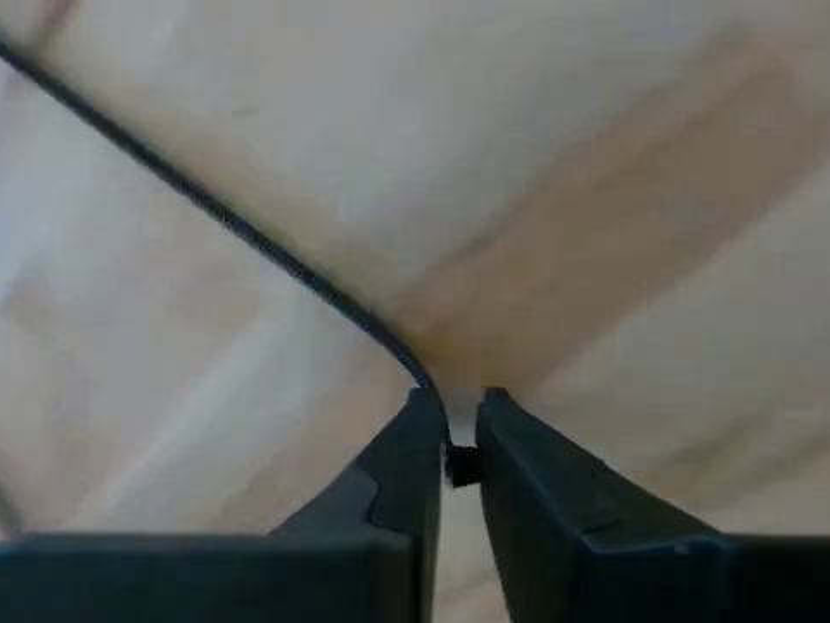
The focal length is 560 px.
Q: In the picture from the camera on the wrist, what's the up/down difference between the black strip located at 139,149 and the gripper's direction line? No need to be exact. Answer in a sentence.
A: For the arm to point straight at the black strip located at 139,149, its up/down shift in the gripper's own frame is 49 mm up.
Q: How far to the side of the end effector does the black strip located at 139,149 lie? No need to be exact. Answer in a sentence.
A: Laterally, the black strip located at 139,149 lies away from the gripper tips by 60 mm left.
